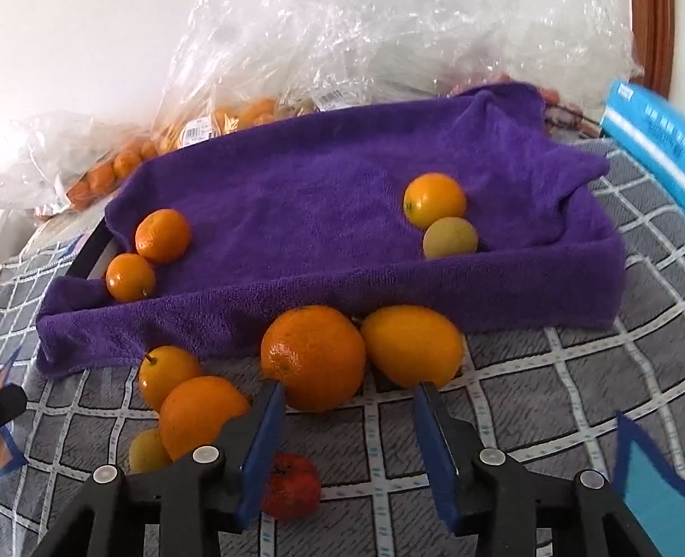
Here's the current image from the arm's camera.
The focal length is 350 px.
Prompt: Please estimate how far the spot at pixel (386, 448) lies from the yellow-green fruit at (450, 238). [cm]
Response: approx. 9.6cm

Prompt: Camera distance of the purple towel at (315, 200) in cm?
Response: approx. 23.4cm

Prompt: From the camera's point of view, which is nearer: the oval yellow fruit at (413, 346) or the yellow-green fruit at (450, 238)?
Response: the oval yellow fruit

